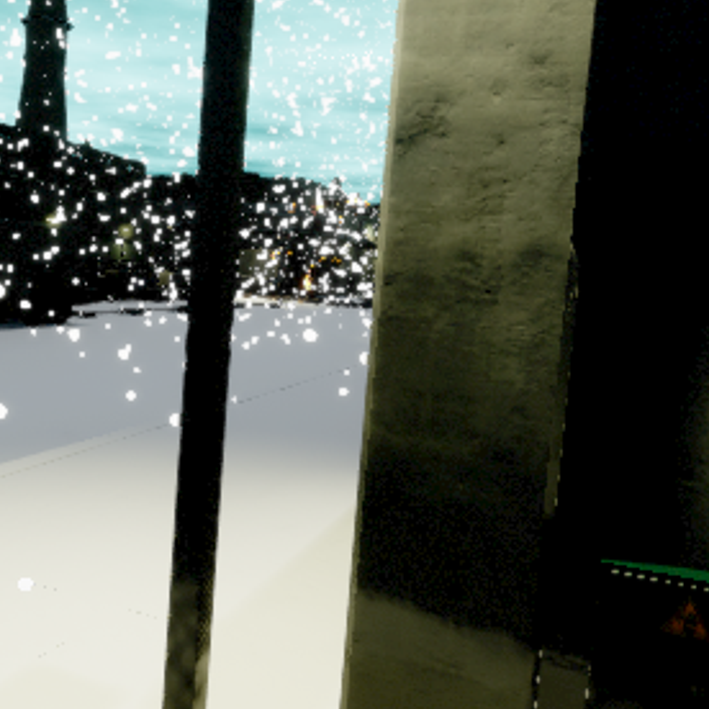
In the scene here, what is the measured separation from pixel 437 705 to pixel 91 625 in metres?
2.55

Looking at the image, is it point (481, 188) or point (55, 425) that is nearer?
point (481, 188)

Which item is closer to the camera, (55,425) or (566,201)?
(566,201)

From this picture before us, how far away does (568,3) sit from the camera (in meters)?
4.11

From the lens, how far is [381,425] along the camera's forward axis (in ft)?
14.8

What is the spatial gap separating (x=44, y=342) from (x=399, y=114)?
2304 centimetres

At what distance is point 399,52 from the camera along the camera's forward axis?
433 cm

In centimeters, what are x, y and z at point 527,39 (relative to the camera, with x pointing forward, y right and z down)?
(416, 81, -154)

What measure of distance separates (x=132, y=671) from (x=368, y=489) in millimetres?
2046

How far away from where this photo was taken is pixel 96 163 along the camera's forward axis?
6130 cm

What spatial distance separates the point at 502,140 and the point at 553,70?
39cm

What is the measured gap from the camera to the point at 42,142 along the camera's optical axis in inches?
2091

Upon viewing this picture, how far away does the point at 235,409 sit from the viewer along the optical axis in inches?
587

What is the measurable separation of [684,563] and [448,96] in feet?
8.46

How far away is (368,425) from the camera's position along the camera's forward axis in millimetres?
4526

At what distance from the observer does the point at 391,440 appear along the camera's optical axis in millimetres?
4495

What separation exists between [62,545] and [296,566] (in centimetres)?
211

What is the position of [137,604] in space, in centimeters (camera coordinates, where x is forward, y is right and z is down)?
(612, -167, 190)

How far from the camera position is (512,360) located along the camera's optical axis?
4.30 m

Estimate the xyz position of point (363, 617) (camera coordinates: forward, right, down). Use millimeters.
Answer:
(4608, 14, 1427)
